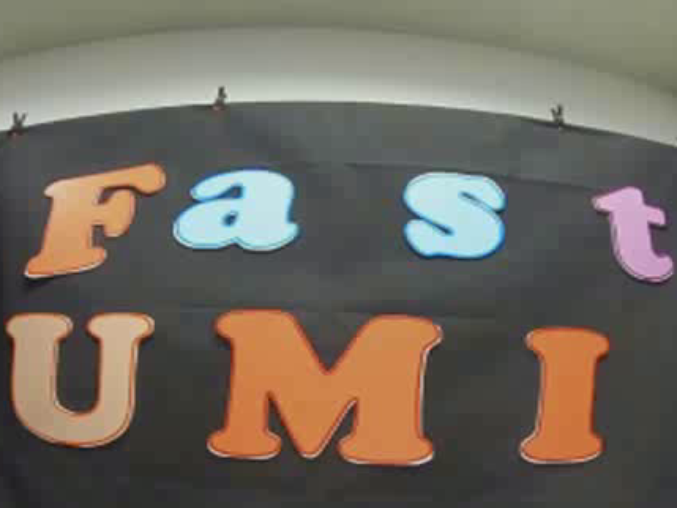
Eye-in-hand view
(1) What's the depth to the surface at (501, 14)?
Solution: 1.833m or so.
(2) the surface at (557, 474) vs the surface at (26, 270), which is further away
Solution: The farther one is the surface at (26, 270).
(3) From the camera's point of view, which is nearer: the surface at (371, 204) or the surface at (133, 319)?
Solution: The surface at (133, 319) is closer to the camera.
